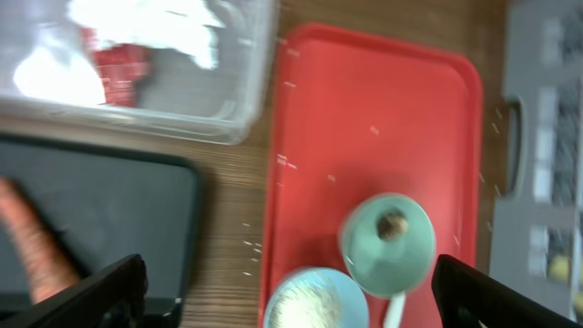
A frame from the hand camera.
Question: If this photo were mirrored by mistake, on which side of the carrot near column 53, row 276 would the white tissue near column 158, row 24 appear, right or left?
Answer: left

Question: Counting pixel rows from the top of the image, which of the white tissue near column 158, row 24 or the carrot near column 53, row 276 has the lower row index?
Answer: the white tissue

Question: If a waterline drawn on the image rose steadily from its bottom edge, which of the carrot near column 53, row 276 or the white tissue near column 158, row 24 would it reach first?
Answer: the carrot

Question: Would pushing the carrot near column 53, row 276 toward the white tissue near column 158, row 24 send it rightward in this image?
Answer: yes

